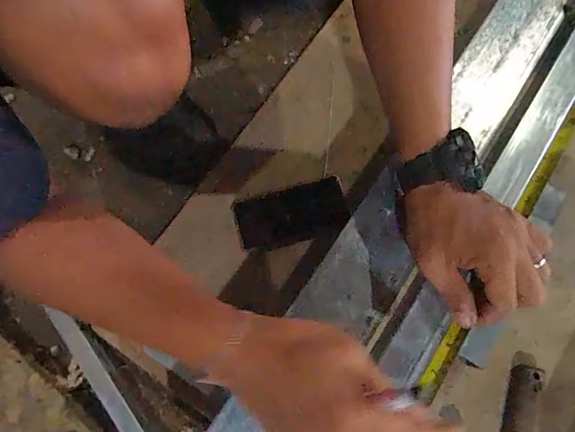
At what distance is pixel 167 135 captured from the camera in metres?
0.61

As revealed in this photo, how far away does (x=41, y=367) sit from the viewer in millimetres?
538

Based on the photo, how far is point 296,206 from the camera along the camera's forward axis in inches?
23.35

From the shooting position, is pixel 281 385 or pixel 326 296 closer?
pixel 281 385

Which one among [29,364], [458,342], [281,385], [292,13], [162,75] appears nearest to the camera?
[281,385]

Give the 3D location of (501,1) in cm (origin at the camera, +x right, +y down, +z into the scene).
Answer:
(24.9, -24.9, 45.9)

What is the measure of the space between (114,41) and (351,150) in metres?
0.43

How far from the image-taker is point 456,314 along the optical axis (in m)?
0.34

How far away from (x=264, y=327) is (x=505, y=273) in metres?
0.19

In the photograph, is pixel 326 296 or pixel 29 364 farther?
pixel 29 364

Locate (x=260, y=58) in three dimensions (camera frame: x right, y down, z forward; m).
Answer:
(-0.048, -0.281, 0.713)

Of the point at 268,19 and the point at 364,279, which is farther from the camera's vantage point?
the point at 268,19

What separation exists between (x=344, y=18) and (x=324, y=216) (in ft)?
1.16

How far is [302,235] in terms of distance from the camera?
0.58 meters

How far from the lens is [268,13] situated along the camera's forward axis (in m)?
0.71

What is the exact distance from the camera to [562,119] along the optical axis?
0.40 meters

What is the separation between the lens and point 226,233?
0.57 m

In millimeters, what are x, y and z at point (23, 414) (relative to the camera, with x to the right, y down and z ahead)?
(-333, 251, 504)

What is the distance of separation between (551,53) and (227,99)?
457mm

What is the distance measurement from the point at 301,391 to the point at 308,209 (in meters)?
0.38

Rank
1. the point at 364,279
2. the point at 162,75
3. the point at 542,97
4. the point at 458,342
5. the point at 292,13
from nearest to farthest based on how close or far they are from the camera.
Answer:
the point at 162,75 < the point at 458,342 < the point at 364,279 < the point at 542,97 < the point at 292,13

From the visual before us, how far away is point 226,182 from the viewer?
59.3 centimetres

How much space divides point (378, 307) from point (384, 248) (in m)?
0.06
